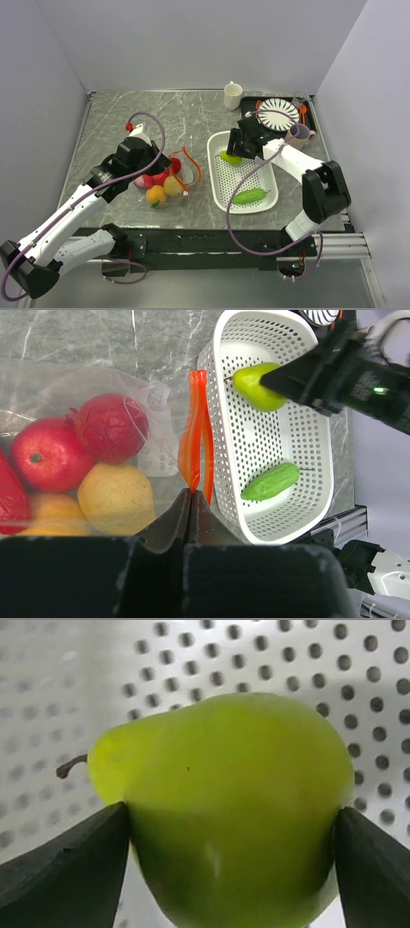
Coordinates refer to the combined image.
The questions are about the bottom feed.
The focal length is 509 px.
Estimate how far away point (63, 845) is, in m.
0.110
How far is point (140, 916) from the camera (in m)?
0.257
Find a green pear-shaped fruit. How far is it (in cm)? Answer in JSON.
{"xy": [225, 798], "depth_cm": 12.7}
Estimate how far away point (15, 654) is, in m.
0.186
